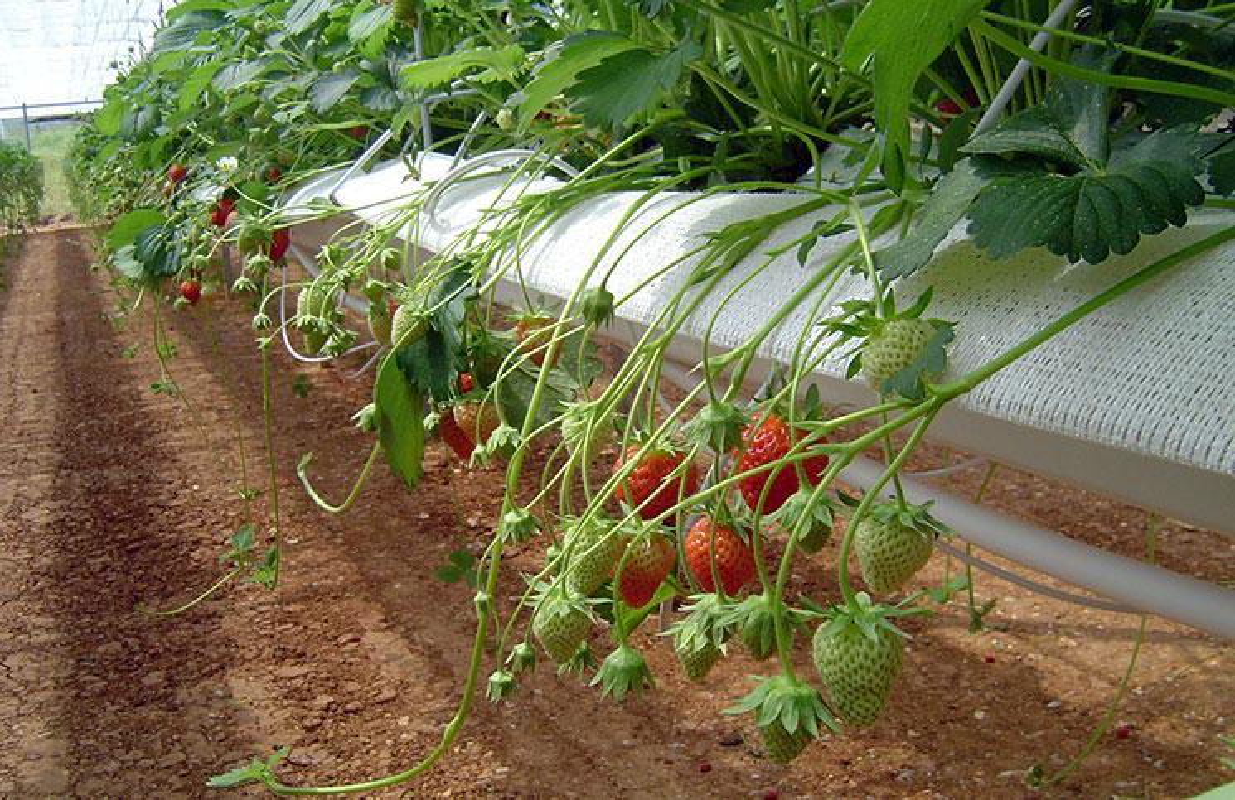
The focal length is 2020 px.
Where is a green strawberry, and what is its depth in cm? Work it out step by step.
Location: (857, 663)
Edges: (859, 595), (861, 726)
Apparent span = √((861 - 859)² + (726 - 595)²) = 131 px
Actual span ≈ 4.1 cm
Depth = focal length · actual span / apparent span = 2020 · 4.1 / 131 = 63.2 cm
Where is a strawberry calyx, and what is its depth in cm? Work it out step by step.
Location: (788, 708)
Edges: (743, 698), (839, 724)
Apparent span = √((839 - 743)² + (724 - 698)²) = 99 px
Actual span ≈ 3.2 cm
Depth = focal length · actual span / apparent span = 2020 · 3.2 / 99 = 65.3 cm
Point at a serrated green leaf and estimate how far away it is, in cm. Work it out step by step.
Location: (1091, 202)
Edges: (970, 232), (1201, 168)
Apparent span = √((1201 - 970)² + (232 - 168)²) = 240 px
Actual span ≈ 7.5 cm
Depth = focal length · actual span / apparent span = 2020 · 7.5 / 240 = 63.1 cm
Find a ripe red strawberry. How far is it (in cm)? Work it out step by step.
Location: (773, 453)
Edges: (766, 419), (779, 507)
Apparent span = √((779 - 766)² + (507 - 419)²) = 89 px
Actual span ≈ 3.2 cm
Depth = focal length · actual span / apparent span = 2020 · 3.2 / 89 = 72.6 cm
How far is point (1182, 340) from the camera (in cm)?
59.3
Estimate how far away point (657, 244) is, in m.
0.89
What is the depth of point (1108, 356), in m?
0.60
